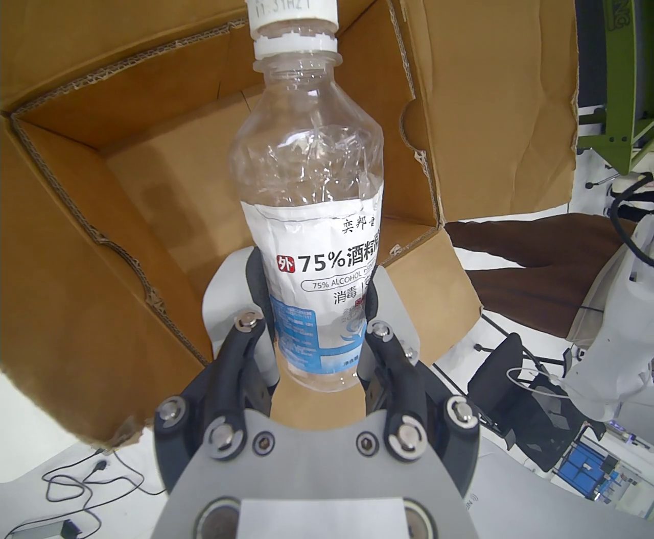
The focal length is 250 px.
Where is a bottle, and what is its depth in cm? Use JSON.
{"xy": [311, 203], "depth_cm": 8.7}
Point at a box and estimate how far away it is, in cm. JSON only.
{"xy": [152, 168], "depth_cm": 28.0}
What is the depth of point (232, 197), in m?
0.327
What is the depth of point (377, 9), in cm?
20.2
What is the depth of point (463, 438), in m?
0.064
